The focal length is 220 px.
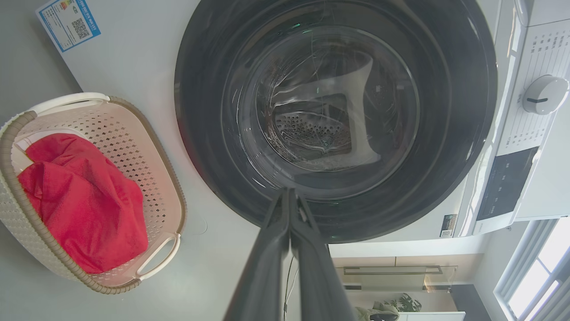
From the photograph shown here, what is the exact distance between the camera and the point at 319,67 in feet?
1.119

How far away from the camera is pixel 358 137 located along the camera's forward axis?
1.255 feet

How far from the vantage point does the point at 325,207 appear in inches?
16.35

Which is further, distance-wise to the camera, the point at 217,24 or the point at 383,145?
the point at 383,145

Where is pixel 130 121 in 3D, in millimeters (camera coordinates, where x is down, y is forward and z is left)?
(-91, 362, 266)

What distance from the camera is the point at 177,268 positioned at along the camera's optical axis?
0.637 m

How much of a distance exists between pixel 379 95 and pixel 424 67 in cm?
7.3

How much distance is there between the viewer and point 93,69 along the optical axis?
0.338 metres

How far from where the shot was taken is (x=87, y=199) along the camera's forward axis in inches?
12.60

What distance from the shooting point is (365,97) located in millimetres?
351

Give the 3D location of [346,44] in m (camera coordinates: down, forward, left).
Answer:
(-0.186, 0.302, -0.086)

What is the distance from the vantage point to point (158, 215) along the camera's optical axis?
0.437m

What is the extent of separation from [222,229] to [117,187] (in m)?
0.229

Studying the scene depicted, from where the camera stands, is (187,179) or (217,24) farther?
(187,179)

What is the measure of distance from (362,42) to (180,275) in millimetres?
730

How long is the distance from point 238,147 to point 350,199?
22.5 cm

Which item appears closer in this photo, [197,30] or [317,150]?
[197,30]
